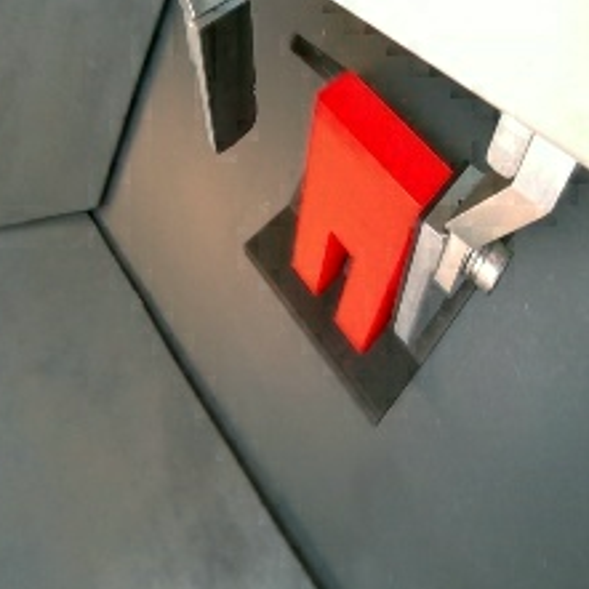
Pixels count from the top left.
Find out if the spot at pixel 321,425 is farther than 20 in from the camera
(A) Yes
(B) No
(B)
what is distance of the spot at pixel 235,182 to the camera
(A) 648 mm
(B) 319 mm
(B)
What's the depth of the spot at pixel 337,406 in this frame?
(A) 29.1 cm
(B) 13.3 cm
(A)
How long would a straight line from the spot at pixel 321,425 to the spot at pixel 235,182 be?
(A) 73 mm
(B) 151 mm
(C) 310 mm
(B)
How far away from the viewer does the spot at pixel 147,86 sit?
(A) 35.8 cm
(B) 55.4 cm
(A)
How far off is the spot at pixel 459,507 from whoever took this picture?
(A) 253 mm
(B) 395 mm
(A)
